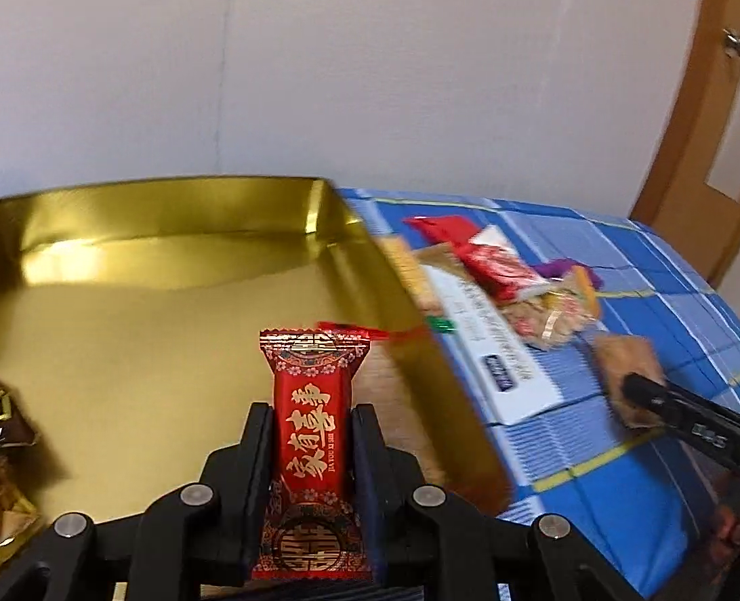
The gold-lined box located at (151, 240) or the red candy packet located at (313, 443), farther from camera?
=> gold-lined box
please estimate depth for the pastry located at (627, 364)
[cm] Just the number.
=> 26.4
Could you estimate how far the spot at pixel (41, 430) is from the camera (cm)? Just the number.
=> 15.9
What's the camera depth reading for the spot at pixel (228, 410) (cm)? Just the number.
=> 20.5
